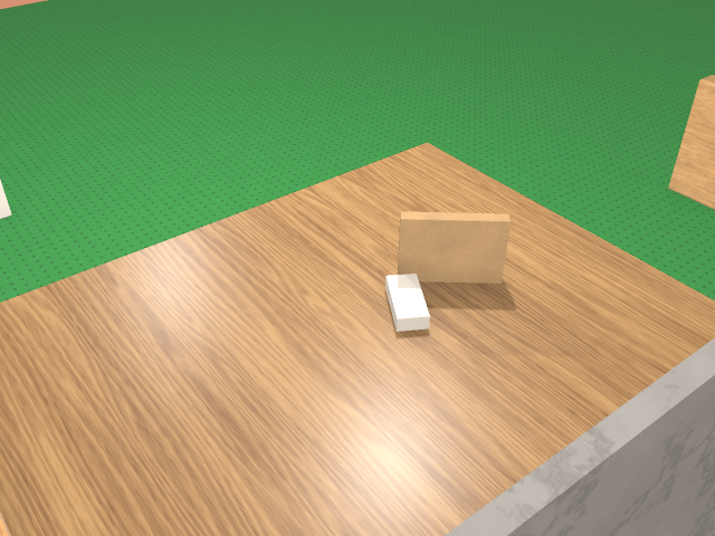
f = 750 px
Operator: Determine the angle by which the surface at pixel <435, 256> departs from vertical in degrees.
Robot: 0
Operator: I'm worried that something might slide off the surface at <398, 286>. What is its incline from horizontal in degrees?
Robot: 0
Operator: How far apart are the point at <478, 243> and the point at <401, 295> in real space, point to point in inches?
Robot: 5.8
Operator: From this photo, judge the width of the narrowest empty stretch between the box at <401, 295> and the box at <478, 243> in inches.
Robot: 0.4
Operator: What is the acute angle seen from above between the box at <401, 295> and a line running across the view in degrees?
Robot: 83
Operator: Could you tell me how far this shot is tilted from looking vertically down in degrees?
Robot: 53
